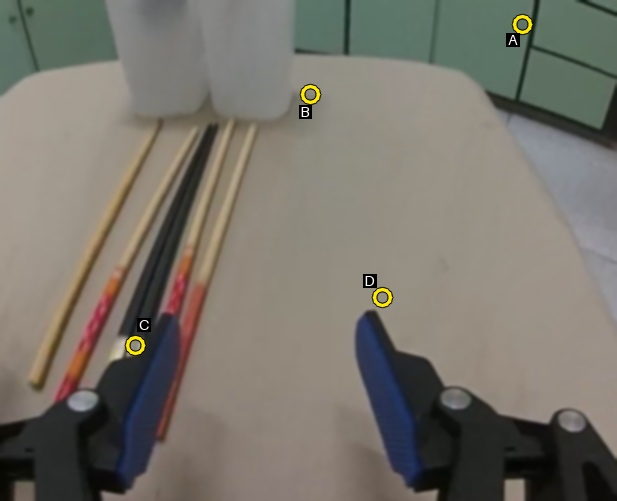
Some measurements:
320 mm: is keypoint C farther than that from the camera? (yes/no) No.
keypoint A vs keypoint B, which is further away keypoint A
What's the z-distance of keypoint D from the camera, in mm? 196
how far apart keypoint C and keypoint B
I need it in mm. 268
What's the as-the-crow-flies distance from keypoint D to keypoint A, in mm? 1460
